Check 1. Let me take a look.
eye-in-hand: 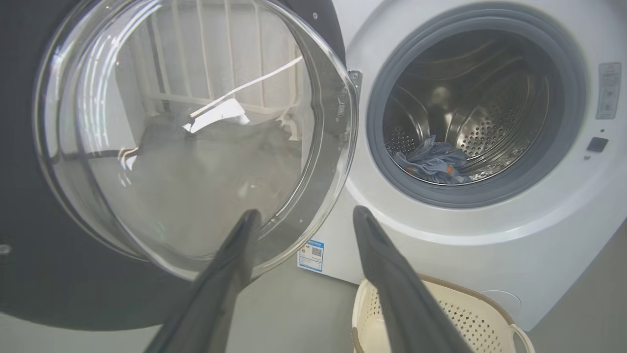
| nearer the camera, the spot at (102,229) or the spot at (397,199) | spot at (102,229) |
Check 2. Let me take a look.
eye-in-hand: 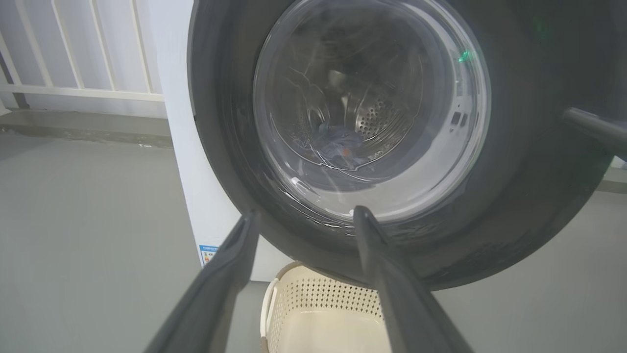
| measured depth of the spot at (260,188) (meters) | 0.429 |
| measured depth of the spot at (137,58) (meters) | 1.055 |
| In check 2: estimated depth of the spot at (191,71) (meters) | 0.300 |
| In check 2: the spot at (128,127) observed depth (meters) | 1.207 |
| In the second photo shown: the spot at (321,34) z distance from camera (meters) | 0.343 |
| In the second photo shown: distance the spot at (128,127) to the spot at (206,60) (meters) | 1.226 |
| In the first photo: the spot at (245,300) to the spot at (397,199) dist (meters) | 0.459 |
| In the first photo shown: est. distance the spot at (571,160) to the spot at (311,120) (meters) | 0.442 |
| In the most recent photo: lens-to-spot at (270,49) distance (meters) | 0.352 |
